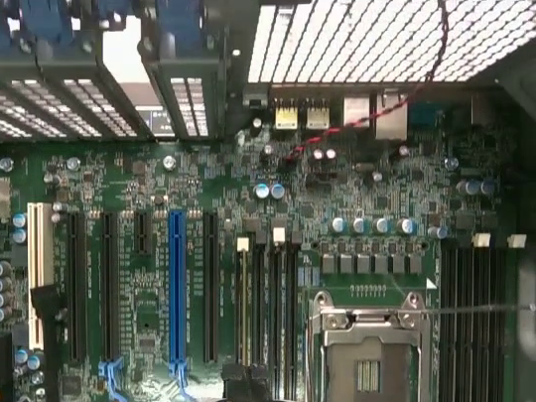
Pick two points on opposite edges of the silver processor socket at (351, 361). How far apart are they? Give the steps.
Real size ≈ 7.6 cm
Edge pixels: (308, 360), (429, 363)
Size in the image = sqrt((429 - 308)^2 + (363 - 360)^2) = 121 px
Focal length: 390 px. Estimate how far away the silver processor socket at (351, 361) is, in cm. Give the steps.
Distance = focal length * real size / size in the image = 390 * 7.6 / 121 = 24.5 cm
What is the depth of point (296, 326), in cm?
24.1
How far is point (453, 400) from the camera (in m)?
0.241
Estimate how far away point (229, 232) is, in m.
0.242
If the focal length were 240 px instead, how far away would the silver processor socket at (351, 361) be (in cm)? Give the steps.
Distance = focal length * real size / size in the image = 240 * 7.6 / 121 = 15.1 cm
